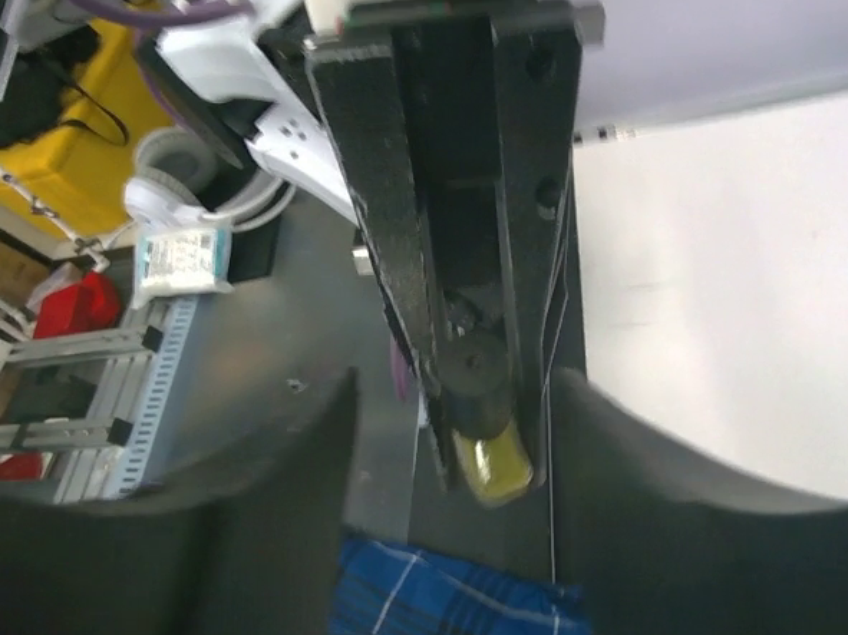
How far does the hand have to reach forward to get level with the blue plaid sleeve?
About 0.022 m
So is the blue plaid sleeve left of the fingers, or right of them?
Left
